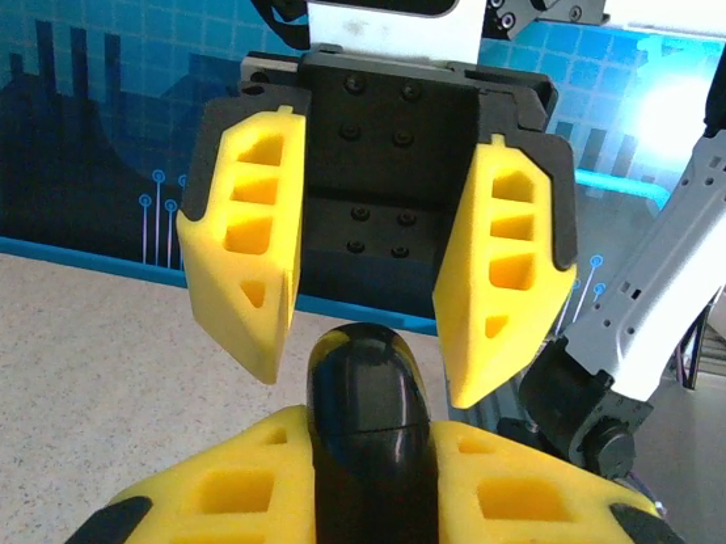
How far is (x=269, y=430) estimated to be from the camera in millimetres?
81

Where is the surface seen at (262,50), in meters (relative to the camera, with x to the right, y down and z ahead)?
(-0.122, -0.271, 0.616)

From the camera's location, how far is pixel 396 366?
81 millimetres

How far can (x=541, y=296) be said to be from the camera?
0.371 feet

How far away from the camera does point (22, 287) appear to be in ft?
2.053

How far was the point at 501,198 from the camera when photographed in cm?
13.3

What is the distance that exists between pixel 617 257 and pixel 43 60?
794 mm

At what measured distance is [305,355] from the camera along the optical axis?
1.961 ft

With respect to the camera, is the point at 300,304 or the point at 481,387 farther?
the point at 300,304

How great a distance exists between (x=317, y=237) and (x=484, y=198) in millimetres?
75

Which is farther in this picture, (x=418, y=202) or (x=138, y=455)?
(x=138, y=455)

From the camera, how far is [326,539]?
2.89 inches

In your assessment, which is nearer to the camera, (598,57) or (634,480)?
(634,480)

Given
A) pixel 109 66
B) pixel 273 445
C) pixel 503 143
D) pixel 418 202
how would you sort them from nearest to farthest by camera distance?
pixel 273 445 < pixel 503 143 < pixel 418 202 < pixel 109 66

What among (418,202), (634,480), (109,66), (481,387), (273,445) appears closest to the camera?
(273,445)

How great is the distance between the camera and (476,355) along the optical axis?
0.107m

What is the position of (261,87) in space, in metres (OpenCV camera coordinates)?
(-0.028, -0.051, 0.140)

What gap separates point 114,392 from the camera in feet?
1.615

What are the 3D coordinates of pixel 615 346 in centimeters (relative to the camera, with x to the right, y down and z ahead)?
(18.1, 5.4, 36.3)

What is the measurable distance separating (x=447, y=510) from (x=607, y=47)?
65.4 cm

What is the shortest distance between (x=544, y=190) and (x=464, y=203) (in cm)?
2.0

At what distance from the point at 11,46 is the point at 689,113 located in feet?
2.781

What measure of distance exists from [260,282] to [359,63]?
75mm
